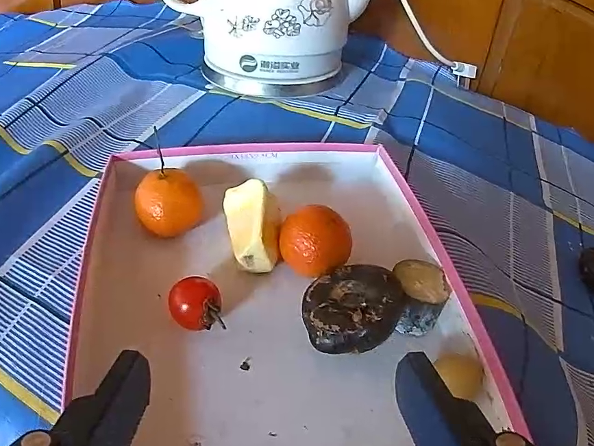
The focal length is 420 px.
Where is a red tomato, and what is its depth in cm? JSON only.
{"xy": [195, 303], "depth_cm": 19.2}
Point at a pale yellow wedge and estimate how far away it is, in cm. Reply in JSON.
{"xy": [251, 225], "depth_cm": 21.8}
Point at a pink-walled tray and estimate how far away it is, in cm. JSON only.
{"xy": [420, 221], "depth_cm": 23.7}
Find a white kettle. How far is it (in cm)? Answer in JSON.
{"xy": [275, 5], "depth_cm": 33.1}
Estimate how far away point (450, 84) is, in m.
0.469
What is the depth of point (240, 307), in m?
0.218
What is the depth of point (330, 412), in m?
0.181
